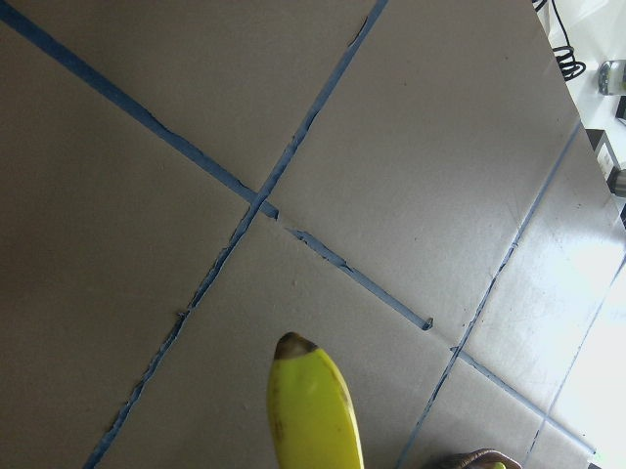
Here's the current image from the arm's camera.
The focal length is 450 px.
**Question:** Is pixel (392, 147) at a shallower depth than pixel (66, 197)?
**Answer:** Nope

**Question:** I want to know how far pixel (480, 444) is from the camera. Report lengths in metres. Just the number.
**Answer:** 0.733

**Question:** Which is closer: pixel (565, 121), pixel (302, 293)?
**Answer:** pixel (302, 293)

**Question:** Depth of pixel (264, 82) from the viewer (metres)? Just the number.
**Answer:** 0.363

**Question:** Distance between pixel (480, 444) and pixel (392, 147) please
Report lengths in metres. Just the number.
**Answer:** 0.539

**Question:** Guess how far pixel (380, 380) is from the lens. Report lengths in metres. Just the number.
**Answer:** 0.540

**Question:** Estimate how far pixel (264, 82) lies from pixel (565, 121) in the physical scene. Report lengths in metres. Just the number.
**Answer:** 0.508

